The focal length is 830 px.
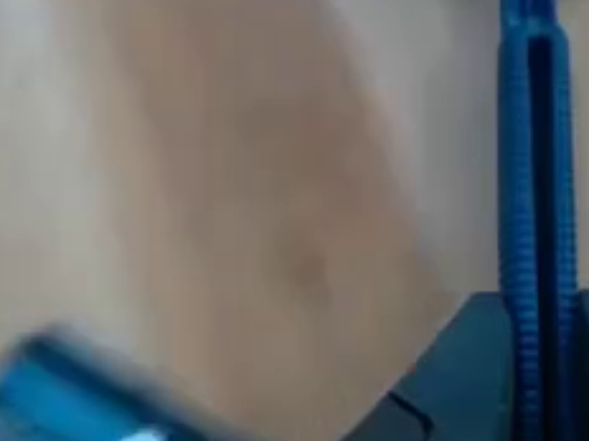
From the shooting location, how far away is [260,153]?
0.420 feet

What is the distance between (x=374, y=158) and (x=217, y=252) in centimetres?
2.7

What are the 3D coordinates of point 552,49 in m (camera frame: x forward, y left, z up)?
(0.105, -0.035, 0.023)

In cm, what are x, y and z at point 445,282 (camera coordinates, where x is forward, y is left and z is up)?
(11.3, -2.1, -0.9)

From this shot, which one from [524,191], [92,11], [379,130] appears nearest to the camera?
[524,191]

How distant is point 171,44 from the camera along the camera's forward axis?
139 millimetres

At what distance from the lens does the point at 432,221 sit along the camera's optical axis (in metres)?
0.12

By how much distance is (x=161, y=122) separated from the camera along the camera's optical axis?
0.441ft

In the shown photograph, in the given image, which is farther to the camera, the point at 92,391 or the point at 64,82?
the point at 64,82

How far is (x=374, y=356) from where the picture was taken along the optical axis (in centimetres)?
11.3

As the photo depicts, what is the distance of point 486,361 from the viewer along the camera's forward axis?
0.08 metres

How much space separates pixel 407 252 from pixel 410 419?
4.9 cm

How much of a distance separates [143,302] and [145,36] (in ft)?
0.15

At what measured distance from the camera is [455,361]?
0.08m

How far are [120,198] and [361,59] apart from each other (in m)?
0.04

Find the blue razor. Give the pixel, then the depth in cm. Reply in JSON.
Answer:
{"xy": [531, 105], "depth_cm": 10.6}

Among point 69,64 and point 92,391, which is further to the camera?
point 69,64

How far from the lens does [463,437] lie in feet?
0.21
